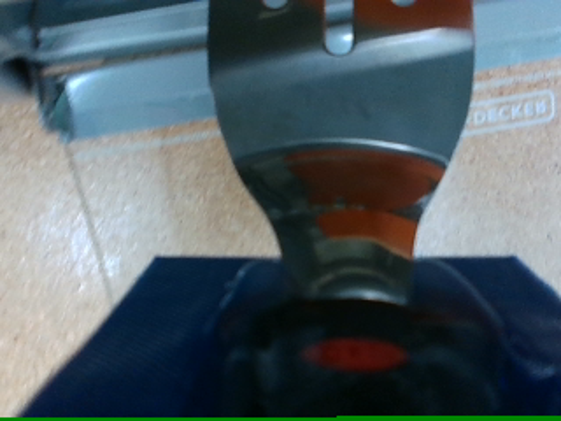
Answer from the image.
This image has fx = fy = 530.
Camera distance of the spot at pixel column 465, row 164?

256mm or so.

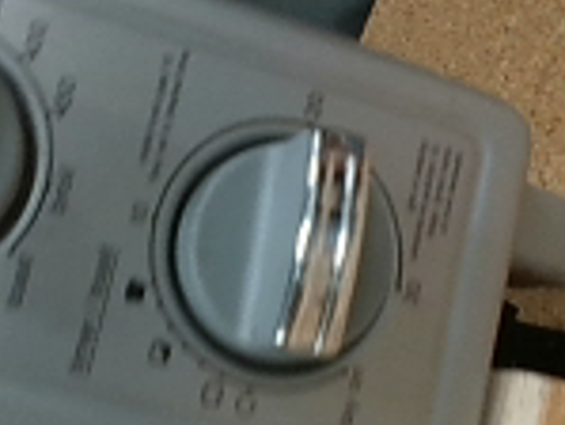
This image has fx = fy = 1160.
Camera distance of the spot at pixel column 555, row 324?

305mm or so.

